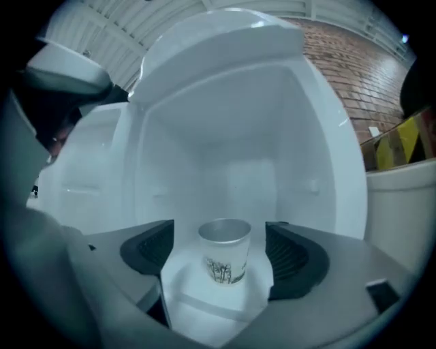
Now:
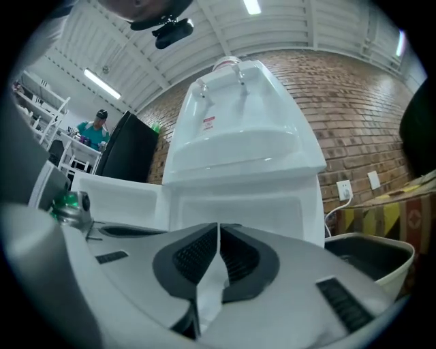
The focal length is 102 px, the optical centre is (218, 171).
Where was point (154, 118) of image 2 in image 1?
hidden
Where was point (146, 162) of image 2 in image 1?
hidden
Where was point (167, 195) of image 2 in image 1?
[130, 108]
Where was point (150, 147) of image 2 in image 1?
hidden
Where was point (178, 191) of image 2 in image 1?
[143, 104]
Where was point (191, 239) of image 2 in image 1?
on the gripper
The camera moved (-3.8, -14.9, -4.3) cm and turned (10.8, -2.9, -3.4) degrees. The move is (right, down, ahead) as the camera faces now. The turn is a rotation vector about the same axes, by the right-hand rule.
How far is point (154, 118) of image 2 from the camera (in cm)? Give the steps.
Match in image 1: hidden, so can't triangulate
Depth ≈ 125.6 cm
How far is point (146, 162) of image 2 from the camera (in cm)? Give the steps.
Match in image 1: hidden, so can't triangulate
Depth ≈ 82.2 cm
